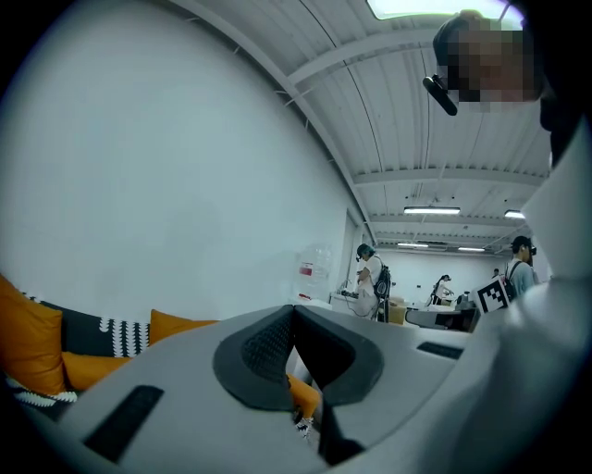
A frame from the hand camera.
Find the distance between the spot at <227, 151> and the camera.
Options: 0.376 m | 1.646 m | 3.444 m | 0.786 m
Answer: 0.786 m
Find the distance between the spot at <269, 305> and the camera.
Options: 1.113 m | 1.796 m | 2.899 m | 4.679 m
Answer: 1.113 m
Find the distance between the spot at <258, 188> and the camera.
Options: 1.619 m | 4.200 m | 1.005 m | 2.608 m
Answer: 1.005 m
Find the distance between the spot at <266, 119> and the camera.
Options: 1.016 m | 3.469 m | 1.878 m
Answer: 1.016 m
